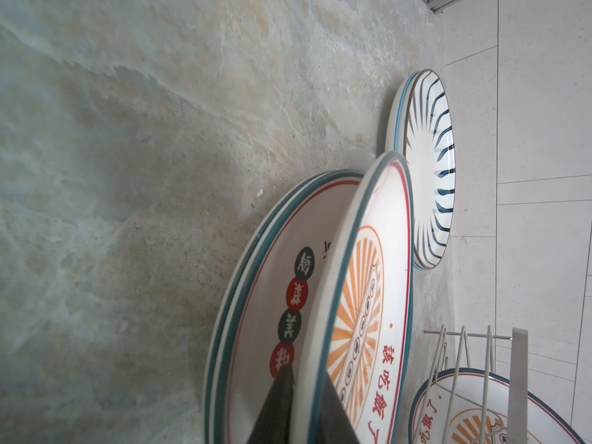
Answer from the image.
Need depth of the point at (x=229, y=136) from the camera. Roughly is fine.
12 centimetres
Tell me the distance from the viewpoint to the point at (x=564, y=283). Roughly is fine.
43 centimetres
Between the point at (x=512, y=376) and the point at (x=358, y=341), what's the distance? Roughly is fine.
22 centimetres
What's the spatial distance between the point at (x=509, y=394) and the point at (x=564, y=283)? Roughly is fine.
34 centimetres
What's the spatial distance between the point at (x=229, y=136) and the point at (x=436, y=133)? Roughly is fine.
30 centimetres
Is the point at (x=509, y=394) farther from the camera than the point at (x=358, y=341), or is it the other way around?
The point at (x=509, y=394)
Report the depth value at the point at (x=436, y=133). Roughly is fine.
33 centimetres
